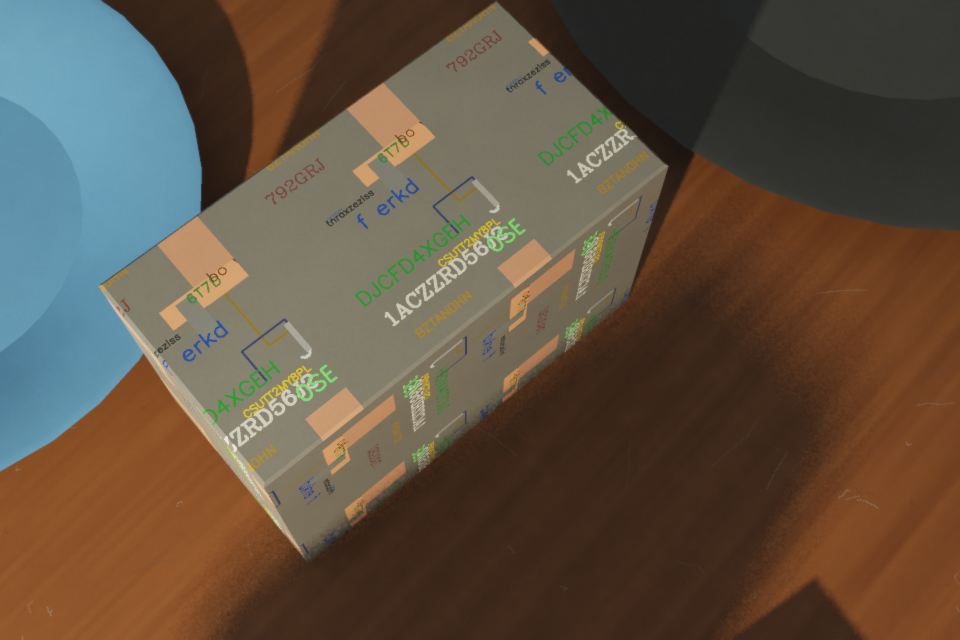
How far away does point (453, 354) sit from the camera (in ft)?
0.962

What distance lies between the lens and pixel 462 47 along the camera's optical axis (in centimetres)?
31.1

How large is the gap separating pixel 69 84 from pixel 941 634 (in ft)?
0.986

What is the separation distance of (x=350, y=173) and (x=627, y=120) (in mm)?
132

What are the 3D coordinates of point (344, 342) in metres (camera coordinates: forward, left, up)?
(0.282, 0.030, -0.005)

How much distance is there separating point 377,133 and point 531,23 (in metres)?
0.130

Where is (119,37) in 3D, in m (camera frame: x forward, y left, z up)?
(0.389, 0.111, 0.087)

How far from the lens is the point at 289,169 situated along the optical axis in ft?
0.976

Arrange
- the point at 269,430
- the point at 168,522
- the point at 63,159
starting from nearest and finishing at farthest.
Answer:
1. the point at 269,430
2. the point at 168,522
3. the point at 63,159

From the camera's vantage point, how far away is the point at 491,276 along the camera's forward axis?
0.945ft

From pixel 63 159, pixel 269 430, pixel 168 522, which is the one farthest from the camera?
pixel 63 159

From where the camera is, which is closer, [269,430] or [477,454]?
[269,430]

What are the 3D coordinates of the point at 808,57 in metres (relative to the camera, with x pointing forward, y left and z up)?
(0.405, -0.105, 0.084)

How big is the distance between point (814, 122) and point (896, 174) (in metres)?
0.030

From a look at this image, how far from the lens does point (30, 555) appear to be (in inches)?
13.67

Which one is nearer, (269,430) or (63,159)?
(269,430)

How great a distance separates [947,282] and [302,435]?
0.212 m

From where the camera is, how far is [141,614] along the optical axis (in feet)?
1.121

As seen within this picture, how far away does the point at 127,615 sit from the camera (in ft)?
1.121

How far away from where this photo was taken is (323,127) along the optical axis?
0.302 m

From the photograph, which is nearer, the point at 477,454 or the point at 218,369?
the point at 218,369

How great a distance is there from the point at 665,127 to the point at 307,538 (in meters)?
0.159

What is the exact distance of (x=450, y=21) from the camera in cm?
41.4
